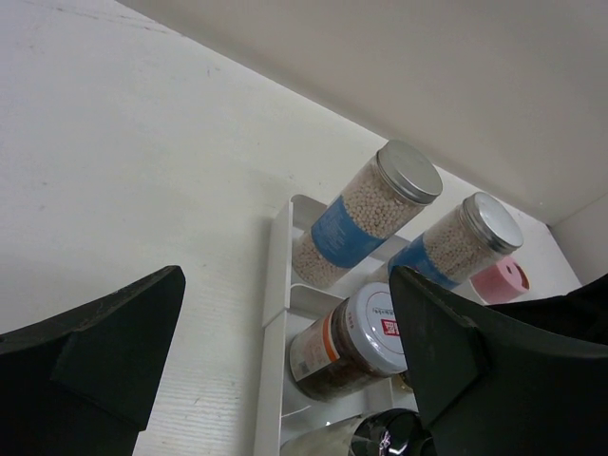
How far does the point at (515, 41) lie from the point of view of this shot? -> 56.1 cm
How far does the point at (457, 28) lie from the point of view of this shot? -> 54.8 cm
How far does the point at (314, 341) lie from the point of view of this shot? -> 26.9 cm
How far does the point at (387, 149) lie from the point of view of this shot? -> 27.8 cm
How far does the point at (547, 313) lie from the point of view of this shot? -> 23.1 cm
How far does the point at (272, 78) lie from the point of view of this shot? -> 61.9 cm
